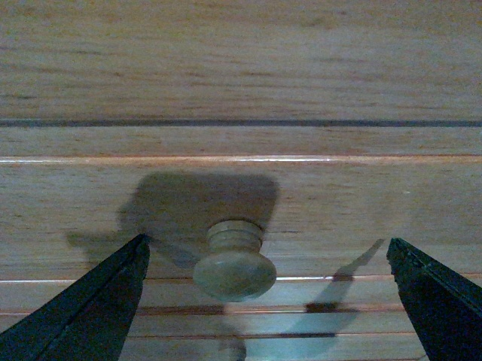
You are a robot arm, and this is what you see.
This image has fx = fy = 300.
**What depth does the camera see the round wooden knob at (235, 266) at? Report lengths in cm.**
The depth is 8.1 cm.

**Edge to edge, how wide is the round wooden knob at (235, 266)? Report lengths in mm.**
20 mm

